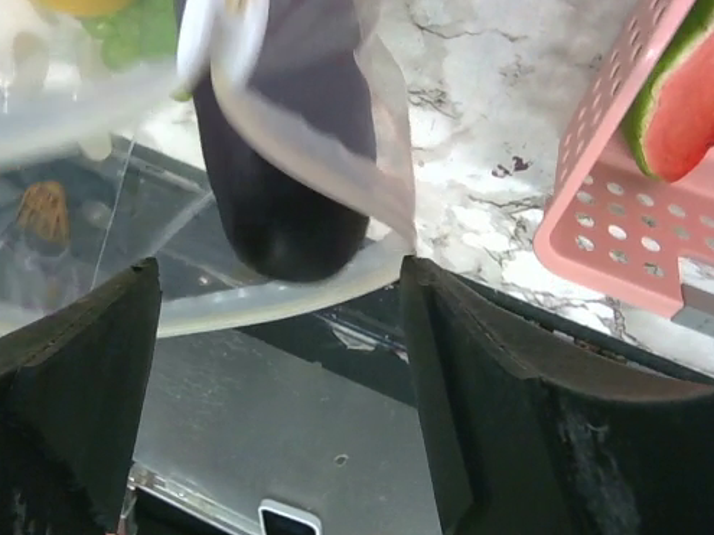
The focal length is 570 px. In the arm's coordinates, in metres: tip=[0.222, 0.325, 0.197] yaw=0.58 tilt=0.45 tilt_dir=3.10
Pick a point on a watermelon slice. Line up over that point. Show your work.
Watermelon slice: at (703, 88)
Spot straight below the gripper: (293, 255)
Offset right in the image ≈ 0.118 m
Offset up in the image ≈ 0.005 m
Image right, in the arm's axes = (cos(yaw), sin(yaw)) = (cos(0.58), sin(0.58)) = (0.836, 0.548)
Image up, in the arm's axes = (-sin(yaw), cos(yaw)) = (-0.548, 0.836)
Move = offset right × image right + offset up × image up = 0.118 × (0.836, 0.548) + 0.005 × (-0.548, 0.836) = (0.096, 0.069) m
New position = tip + move = (0.222, 0.325) + (0.096, 0.069) = (0.318, 0.394) m
Distance to move = √(0.096² + 0.069²) = 0.118 m
Already lined up (within 0.02 m)? 0.118 ≥ 0.02, so no
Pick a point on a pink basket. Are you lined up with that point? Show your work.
Pink basket: at (616, 230)
Spot straight below the gripper: (293, 255)
Offset right in the image ≈ 0.102 m
Offset up in the image ≈ -0.058 m, ignoring height (the point only appears above the landing spot because of the viewpoint)
Image right, in the arm's axes = (cos(yaw), sin(yaw)) = (cos(0.58), sin(0.58)) = (0.836, 0.548)
Image up, in the arm's axes = (-sin(yaw), cos(yaw)) = (-0.548, 0.836)
Move = offset right × image right + offset up × image up = 0.102 × (0.836, 0.548) + (-0.058) × (-0.548, 0.836) = (0.117, 0.007) m
New position = tip + move = (0.222, 0.325) + (0.117, 0.007) = (0.339, 0.332) m
Distance to move = √(0.117² + 0.007²) = 0.117 m
Lined up (within 0.02 m)? 0.117 ≥ 0.02, so no
